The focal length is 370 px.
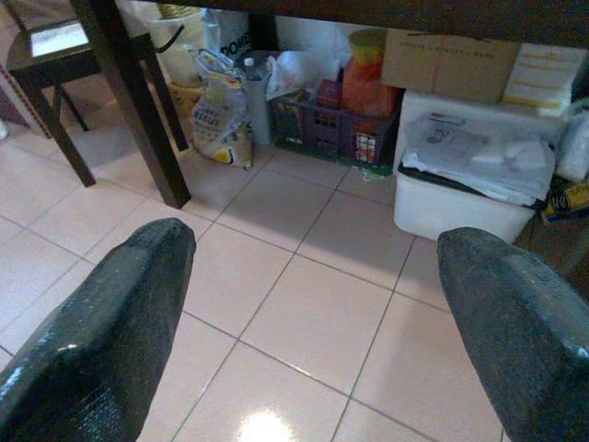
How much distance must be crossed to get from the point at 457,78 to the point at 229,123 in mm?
670

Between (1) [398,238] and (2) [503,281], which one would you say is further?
(1) [398,238]

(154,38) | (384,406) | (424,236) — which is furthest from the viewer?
(154,38)

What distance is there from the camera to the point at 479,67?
2.876 ft

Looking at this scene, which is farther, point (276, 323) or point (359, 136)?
point (359, 136)

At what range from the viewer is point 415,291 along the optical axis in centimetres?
90.5

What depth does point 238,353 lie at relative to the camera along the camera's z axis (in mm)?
843

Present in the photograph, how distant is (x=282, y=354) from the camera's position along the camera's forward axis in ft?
2.74

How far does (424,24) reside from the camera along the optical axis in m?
0.47

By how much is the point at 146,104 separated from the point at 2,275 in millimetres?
642

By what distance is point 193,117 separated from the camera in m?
1.22

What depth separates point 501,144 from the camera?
841 mm

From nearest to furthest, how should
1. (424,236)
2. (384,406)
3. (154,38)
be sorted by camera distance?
1. (384,406)
2. (424,236)
3. (154,38)

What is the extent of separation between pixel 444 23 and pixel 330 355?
2.180ft

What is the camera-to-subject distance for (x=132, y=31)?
1087 mm

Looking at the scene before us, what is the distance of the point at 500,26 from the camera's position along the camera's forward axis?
0.43 meters

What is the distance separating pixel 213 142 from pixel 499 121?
83.5 cm

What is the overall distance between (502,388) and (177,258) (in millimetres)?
75

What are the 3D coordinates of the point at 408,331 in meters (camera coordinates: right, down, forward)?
(0.257, 0.258, 0.845)

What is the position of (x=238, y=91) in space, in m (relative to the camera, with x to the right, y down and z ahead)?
(-0.163, -0.365, 1.080)

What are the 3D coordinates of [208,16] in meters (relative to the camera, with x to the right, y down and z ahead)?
(-0.262, -0.610, 1.124)

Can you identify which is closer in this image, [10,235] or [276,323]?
[276,323]

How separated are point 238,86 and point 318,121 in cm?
27.2
